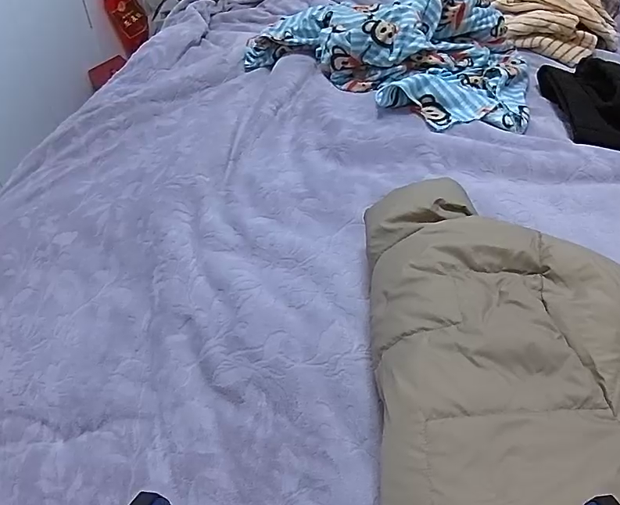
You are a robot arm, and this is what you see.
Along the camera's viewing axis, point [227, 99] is 31 in out.
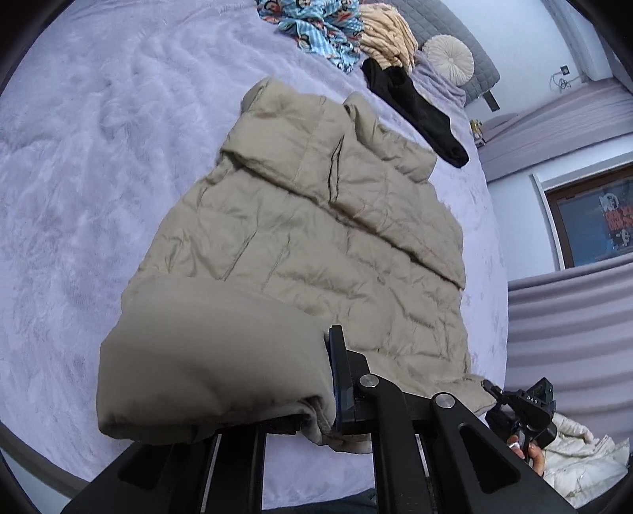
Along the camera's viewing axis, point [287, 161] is 11 in out.
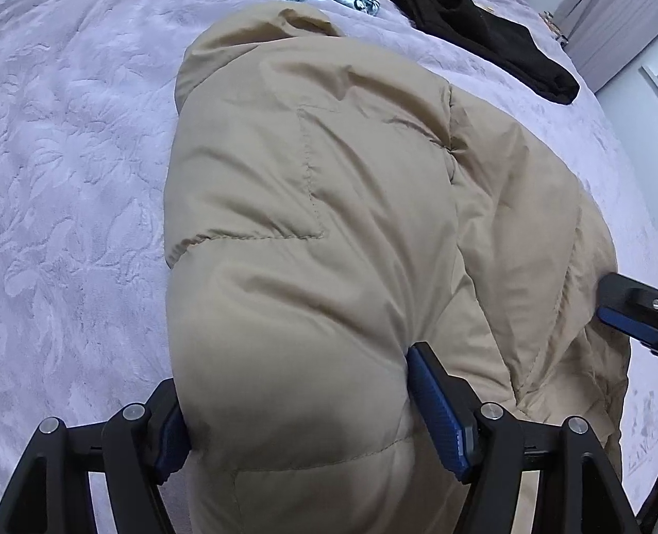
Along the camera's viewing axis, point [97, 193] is 7 in out.
